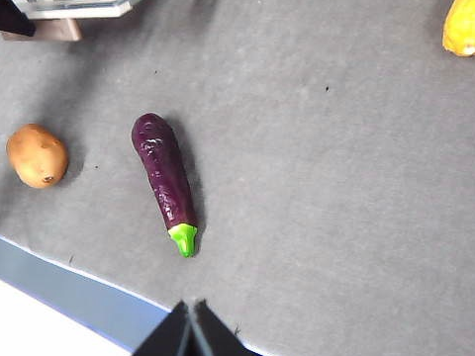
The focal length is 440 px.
How far do I shift left or right to line up with the potato?
Left: 179 mm.
The eggplant: how far in front of the fingers, along the direction the hand points?
318 mm.
Tell me if the tool tip is pointed at the eggplant with no more than 37 mm of miss.
Nope.
After going 900 mm forward, am I still short of the potato?
Nope.
